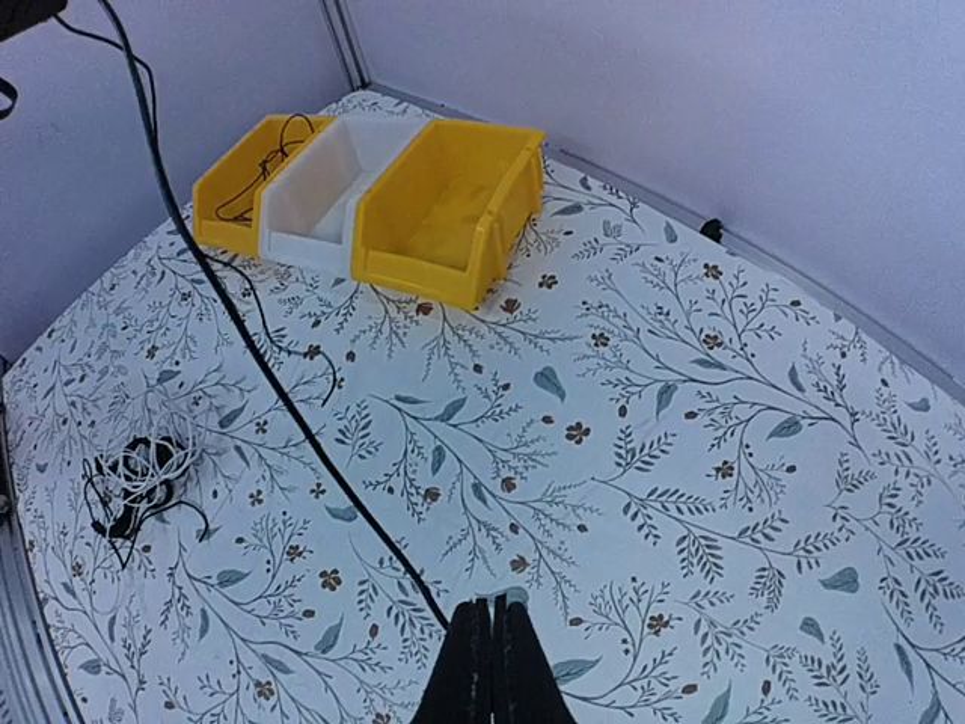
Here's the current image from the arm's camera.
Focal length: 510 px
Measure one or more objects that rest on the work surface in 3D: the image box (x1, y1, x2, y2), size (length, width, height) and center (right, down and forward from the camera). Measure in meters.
1. white cable bundle: [98, 388, 204, 528], [0.131, 0.126, 0.040], [-0.314, 0.079, 0.382] m

